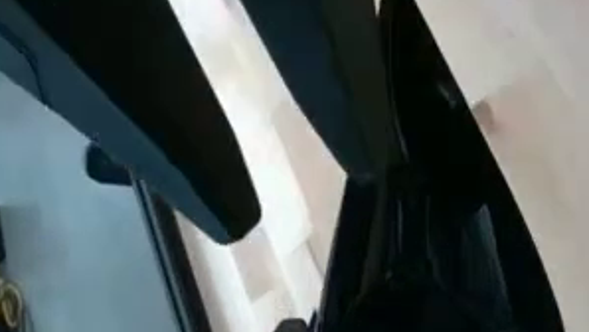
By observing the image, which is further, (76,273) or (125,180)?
(76,273)

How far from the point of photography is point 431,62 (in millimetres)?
105

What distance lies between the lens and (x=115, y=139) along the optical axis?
0.315 feet

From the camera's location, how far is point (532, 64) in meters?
0.332

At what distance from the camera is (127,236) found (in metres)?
2.250

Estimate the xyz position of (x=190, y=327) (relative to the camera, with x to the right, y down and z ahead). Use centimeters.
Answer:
(-8.4, 13.0, 50.1)

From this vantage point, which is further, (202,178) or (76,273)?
(76,273)

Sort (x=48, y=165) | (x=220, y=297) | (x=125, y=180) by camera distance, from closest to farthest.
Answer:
(x=220, y=297), (x=125, y=180), (x=48, y=165)

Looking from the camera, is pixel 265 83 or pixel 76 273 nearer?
pixel 265 83

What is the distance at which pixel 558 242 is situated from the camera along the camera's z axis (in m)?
0.314

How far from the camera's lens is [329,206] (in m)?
0.422

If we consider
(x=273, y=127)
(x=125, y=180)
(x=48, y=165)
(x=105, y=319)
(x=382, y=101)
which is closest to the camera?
(x=382, y=101)

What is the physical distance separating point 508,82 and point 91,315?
2352 mm

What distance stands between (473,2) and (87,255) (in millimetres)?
2322

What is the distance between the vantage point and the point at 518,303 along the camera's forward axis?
0.365ft

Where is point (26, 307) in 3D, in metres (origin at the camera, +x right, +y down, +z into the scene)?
(-1.243, 0.652, 2.848)

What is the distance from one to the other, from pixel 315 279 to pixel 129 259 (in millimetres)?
1922

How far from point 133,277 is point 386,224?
2.213 m

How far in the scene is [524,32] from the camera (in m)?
0.336

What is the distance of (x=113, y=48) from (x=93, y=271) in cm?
247.6

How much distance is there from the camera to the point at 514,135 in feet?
1.099

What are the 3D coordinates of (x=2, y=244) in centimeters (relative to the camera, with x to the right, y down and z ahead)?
(-143.9, 38.3, 305.7)

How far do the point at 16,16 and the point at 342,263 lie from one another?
0.201 feet
